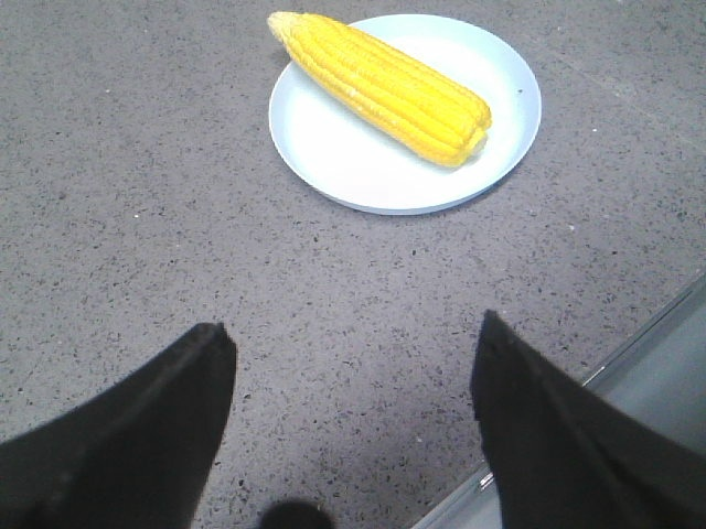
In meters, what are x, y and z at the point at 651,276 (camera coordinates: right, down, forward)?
(0.167, 0.020, 0.306)

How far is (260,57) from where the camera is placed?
0.438 m

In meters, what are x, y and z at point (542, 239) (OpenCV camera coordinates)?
(0.112, 0.000, 0.324)

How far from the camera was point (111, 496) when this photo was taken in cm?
7.4

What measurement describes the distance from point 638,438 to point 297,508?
0.713 ft

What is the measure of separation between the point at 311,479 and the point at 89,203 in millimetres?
237

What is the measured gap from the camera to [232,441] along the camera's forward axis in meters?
0.275

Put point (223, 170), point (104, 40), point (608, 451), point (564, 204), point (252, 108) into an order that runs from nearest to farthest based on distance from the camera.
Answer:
point (608, 451), point (564, 204), point (223, 170), point (252, 108), point (104, 40)

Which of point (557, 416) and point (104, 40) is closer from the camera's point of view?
point (557, 416)

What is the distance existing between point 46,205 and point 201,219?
4.36 inches

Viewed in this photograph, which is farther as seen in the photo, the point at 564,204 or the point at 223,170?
the point at 223,170

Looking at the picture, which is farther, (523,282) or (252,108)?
(252,108)

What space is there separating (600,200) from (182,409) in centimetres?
30.8

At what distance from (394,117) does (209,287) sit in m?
0.156

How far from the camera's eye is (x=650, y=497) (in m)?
0.064

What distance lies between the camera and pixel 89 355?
1.011ft

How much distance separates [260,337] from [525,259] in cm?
16.0

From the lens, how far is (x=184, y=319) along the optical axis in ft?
1.035

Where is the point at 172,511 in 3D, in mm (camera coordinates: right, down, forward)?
(-31, 46, 92)

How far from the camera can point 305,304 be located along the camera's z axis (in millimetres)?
314

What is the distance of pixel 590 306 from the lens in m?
0.299

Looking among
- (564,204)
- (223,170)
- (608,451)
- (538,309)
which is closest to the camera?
(608,451)

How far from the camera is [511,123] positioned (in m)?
0.365
